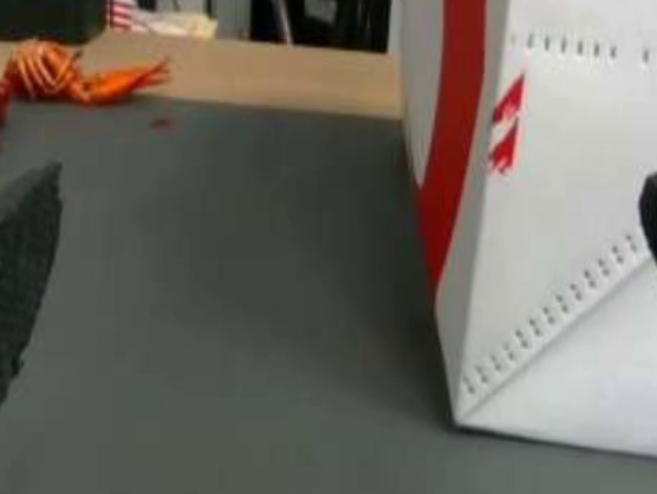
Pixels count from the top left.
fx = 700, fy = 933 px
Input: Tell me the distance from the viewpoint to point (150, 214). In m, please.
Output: 0.36 metres
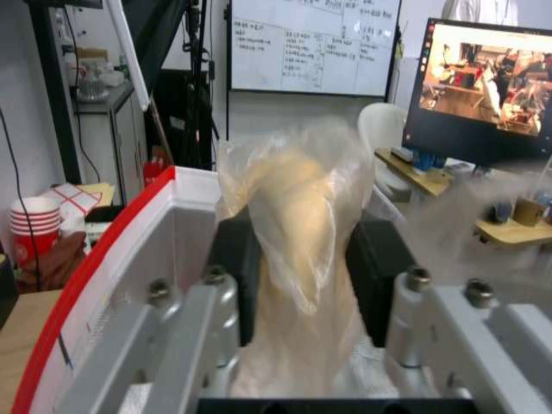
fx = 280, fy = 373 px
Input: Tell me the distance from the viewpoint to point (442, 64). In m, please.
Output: 1.11 metres
